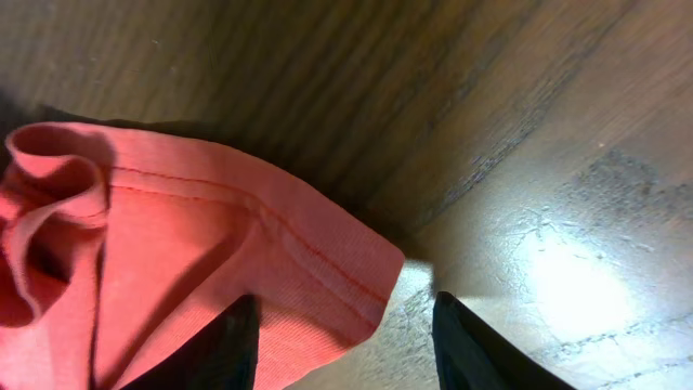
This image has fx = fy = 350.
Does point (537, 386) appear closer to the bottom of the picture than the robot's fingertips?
yes
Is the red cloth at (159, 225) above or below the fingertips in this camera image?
above
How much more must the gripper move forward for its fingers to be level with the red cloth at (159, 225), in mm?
22 mm
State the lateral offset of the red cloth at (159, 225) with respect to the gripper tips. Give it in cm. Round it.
left by 6 cm
